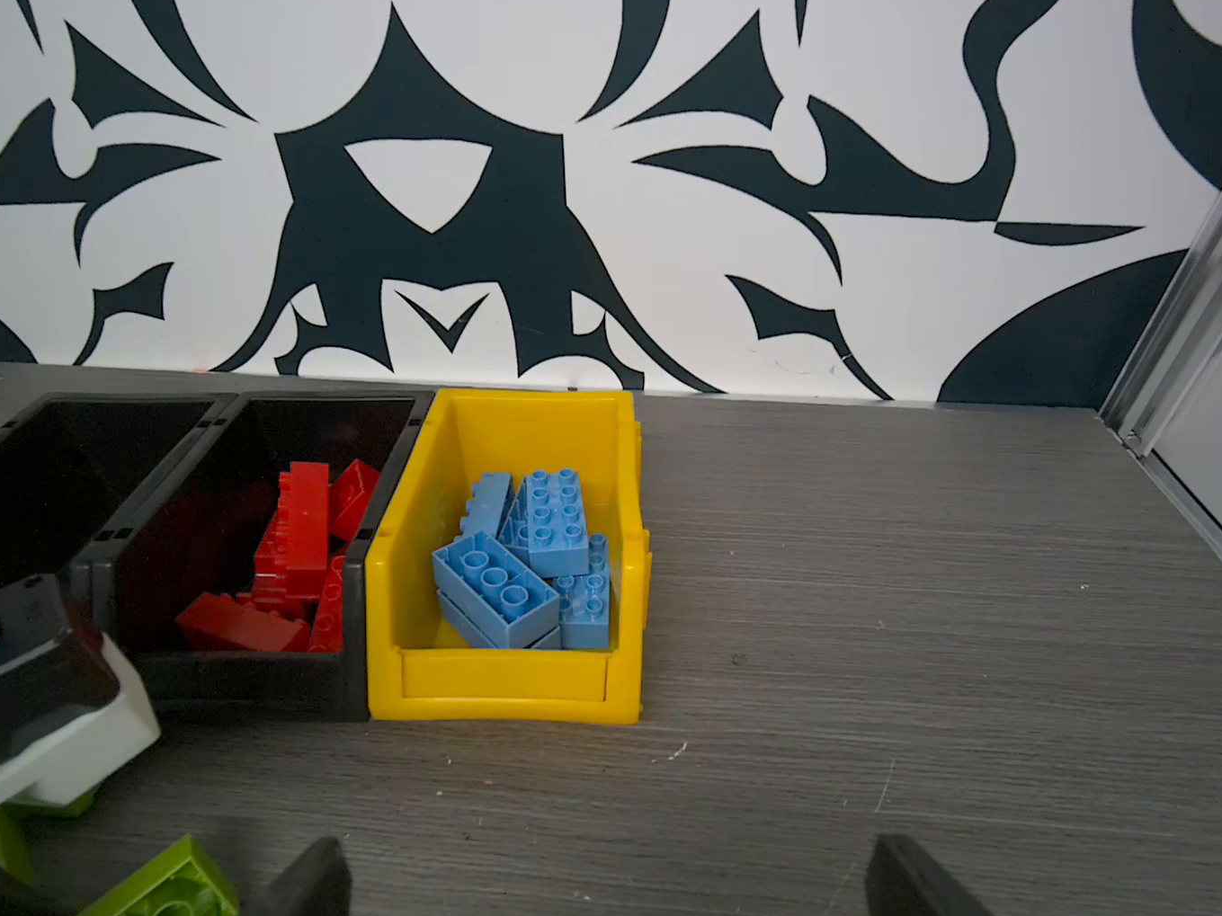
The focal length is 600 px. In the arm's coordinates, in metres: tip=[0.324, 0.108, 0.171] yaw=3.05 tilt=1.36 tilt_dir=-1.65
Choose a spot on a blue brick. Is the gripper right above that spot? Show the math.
Blue brick: at (493, 588)
Spot straight below the gripper: below the picture
Error right in the picture ~ -0.061 m
Error up in the picture ~ 0.164 m
Picture right, in the arm's axes = (cos(yaw), sin(yaw)) = (cos(3.05), sin(3.05)) = (-0.996, 0.091)
Picture up, in the arm's axes = (-sin(yaw), cos(yaw)) = (-0.091, -0.996)
Move = error right * picture right + error up * picture up = -0.061 * (-0.996, 0.091) + 0.164 * (-0.091, -0.996) = (0.046, -0.169) m
Goal = tip + move = (0.324, 0.108) + (0.046, -0.169) = (0.370, -0.061) m
Length of the move = sqrt(0.046**2 + (-0.169)**2) = 0.175 m
Lined up (within 0.02 m)? 0.175 >= 0.02, so no
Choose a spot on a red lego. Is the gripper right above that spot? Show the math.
Red lego: at (349, 494)
Spot straight below the gripper: below the picture
Error right in the picture ~ -0.152 m
Error up in the picture ~ 0.234 m
Picture right, in the arm's axes = (cos(yaw), sin(yaw)) = (cos(3.05), sin(3.05)) = (-0.996, 0.091)
Picture up, in the arm's axes = (-sin(yaw), cos(yaw)) = (-0.091, -0.996)
Move = error right * picture right + error up * picture up = -0.152 * (-0.996, 0.091) + 0.234 * (-0.091, -0.996) = (0.130, -0.247) m
Goal = tip + move = (0.324, 0.108) + (0.130, -0.247) = (0.454, -0.139) m
Length of the move = sqrt(0.130**2 + (-0.247)**2) = 0.279 m
Lined up (within 0.02 m)? 0.279 >= 0.02, so no
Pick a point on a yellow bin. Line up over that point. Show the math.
Yellow bin: at (486, 431)
Spot straight below the gripper: below the picture
Error right in the picture ~ -0.080 m
Error up in the picture ~ 0.276 m
Picture right, in the arm's axes = (cos(yaw), sin(yaw)) = (cos(3.05), sin(3.05)) = (-0.996, 0.091)
Picture up, in the arm's axes = (-sin(yaw), cos(yaw)) = (-0.091, -0.996)
Move = error right * picture right + error up * picture up = -0.080 * (-0.996, 0.091) + 0.276 * (-0.091, -0.996) = (0.055, -0.282) m
Goal = tip + move = (0.324, 0.108) + (0.055, -0.282) = (0.379, -0.174) m
Length of the move = sqrt(0.055**2 + (-0.282)**2) = 0.287 m
Lined up before moving (within 0.02 m)? 0.287 >= 0.02, so no
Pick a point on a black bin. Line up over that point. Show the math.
Black bin: at (187, 550)
Spot straight below the gripper: below the picture
Error right in the picture ~ -0.217 m
Error up in the picture ~ 0.189 m
Picture right, in the arm's axes = (cos(yaw), sin(yaw)) = (cos(3.05), sin(3.05)) = (-0.996, 0.091)
Picture up, in the arm's axes = (-sin(yaw), cos(yaw)) = (-0.091, -0.996)
Move = error right * picture right + error up * picture up = -0.217 * (-0.996, 0.091) + 0.189 * (-0.091, -0.996) = (0.199, -0.208) m
Goal = tip + move = (0.324, 0.108) + (0.199, -0.208) = (0.523, -0.100) m
Length of the move = sqrt(0.199**2 + (-0.208)**2) = 0.288 m
Lined up before moving (within 0.02 m)? 0.288 >= 0.02, so no
